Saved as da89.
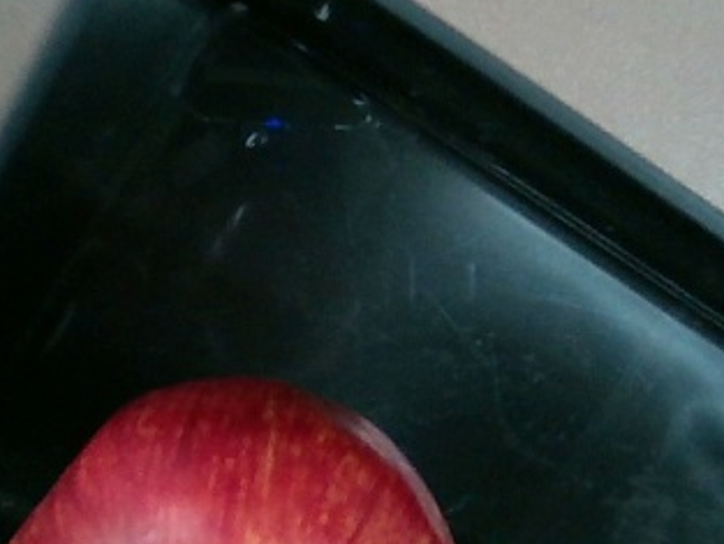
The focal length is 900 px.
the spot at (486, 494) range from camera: 271 millimetres
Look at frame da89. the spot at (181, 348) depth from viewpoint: 257 millimetres
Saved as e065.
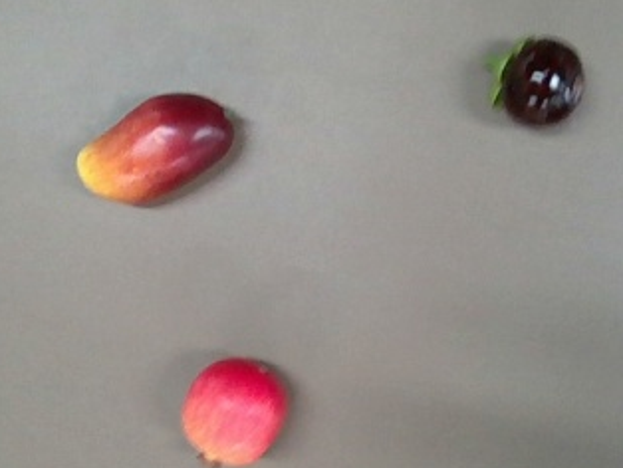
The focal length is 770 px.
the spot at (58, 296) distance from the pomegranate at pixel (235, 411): 189 millimetres
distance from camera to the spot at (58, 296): 626 millimetres
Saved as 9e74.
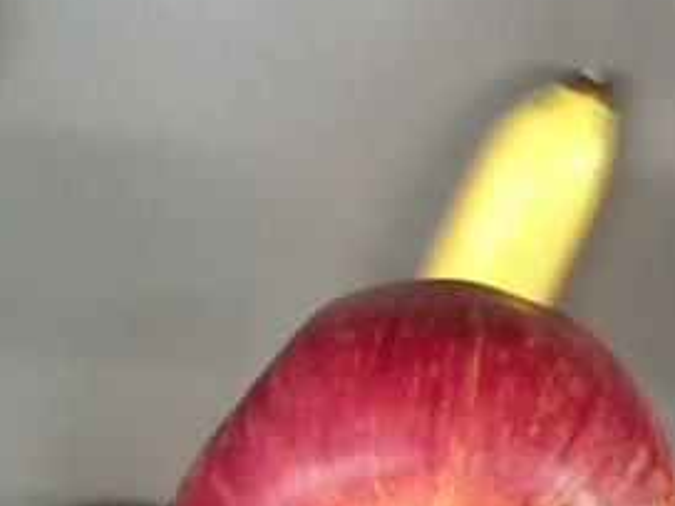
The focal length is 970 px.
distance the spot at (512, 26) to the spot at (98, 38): 129 millimetres
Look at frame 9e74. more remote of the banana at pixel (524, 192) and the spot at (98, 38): The spot at (98, 38)
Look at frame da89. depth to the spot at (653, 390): 268 millimetres
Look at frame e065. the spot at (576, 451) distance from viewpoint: 597 millimetres
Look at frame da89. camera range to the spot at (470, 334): 261 millimetres
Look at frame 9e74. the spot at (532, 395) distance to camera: 120 millimetres
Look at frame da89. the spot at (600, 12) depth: 249 millimetres
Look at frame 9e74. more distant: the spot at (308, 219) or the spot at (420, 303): The spot at (308, 219)
